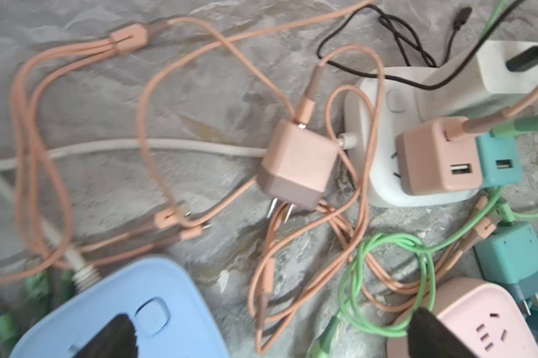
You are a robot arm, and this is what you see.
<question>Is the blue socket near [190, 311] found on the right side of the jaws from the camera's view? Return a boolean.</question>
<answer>False</answer>
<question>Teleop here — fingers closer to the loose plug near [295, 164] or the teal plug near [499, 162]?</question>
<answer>loose plug</answer>
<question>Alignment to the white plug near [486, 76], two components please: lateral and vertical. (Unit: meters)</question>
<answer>0.125 to the right and 0.038 up</answer>
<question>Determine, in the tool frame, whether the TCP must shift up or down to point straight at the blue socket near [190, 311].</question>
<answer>down</answer>
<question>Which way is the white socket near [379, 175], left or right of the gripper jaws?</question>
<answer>right</answer>
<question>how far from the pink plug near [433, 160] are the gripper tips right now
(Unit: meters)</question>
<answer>0.138</answer>
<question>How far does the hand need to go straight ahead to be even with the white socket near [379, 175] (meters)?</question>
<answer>0.127</answer>
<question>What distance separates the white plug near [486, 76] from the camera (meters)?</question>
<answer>0.184</answer>
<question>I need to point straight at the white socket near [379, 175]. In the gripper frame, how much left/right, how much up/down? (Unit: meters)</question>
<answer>0.077 to the right and 0.030 down</answer>
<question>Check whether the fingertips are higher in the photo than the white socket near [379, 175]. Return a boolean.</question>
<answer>False</answer>
